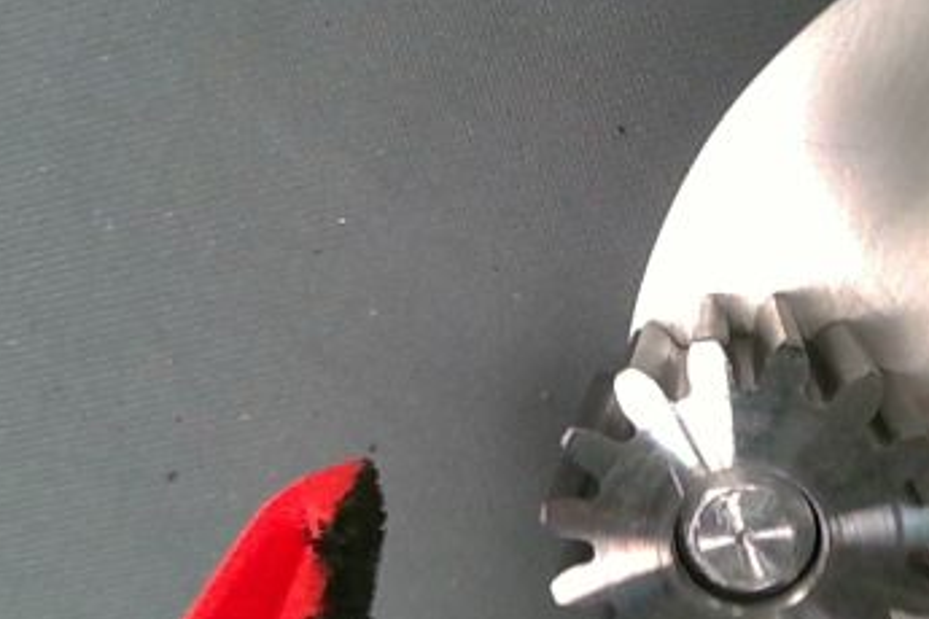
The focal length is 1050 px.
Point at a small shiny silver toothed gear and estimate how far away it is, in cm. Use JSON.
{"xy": [755, 504], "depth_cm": 10.5}
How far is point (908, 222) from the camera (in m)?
0.122
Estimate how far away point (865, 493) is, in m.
0.103
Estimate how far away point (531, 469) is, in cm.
13.9
